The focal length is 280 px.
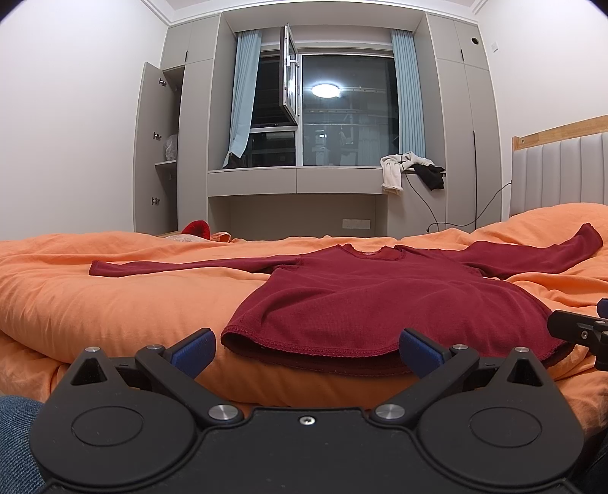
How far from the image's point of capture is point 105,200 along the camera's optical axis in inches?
62.01

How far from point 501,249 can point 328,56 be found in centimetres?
295.1

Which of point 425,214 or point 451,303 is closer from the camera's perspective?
point 451,303

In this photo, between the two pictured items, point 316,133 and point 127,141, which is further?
point 316,133

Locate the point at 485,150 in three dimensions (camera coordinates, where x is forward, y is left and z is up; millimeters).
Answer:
(1869, -1403, 919)

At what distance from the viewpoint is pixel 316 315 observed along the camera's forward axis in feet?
0.944

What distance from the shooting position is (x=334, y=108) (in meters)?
2.677

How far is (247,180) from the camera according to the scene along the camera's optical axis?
2.054m

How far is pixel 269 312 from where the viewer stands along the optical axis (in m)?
0.285

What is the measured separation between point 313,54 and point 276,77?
0.479m

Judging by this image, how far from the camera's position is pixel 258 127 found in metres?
2.596

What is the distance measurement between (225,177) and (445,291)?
2039 millimetres

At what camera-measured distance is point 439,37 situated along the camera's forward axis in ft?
5.616

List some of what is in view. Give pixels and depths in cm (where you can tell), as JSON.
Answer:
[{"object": "orange bed cover", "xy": [114, 304], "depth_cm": 27.8}, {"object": "padded grey headboard", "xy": [558, 170]}]

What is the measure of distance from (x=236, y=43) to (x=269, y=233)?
81.44 inches

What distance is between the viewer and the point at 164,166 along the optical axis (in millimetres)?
2184

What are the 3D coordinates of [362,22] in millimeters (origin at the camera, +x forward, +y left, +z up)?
(2007, -486, 2351)

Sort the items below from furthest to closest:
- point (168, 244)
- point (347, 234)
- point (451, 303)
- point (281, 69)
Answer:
point (347, 234), point (281, 69), point (168, 244), point (451, 303)
